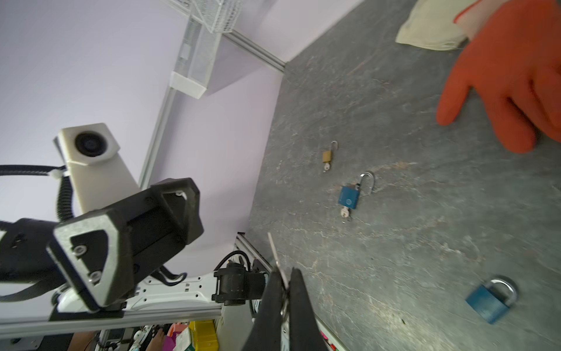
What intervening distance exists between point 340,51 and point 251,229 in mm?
624

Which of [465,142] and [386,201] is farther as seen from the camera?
[386,201]

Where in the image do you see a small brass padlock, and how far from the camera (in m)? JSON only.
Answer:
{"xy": [328, 156], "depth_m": 0.468}

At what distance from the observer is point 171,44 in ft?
2.33

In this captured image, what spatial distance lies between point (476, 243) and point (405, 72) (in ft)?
0.91

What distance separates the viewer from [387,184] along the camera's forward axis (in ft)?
1.10

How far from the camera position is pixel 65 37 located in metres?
0.58

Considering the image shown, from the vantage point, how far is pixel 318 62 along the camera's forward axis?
0.63 metres

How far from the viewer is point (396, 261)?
295 millimetres

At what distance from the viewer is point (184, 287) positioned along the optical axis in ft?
1.51

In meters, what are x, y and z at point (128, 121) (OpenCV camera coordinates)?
(-0.515, -0.147, 0.651)

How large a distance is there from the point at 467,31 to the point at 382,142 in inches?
6.97

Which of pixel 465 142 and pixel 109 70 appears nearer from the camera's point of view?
pixel 465 142

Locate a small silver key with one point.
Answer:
(275, 252)

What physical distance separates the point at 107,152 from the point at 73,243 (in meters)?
0.08

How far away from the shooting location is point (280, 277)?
8.5 cm

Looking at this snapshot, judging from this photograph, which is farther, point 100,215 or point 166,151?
point 166,151

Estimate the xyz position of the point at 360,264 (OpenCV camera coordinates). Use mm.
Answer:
(134, 155, 341)

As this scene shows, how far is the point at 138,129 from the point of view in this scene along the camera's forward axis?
0.66 m
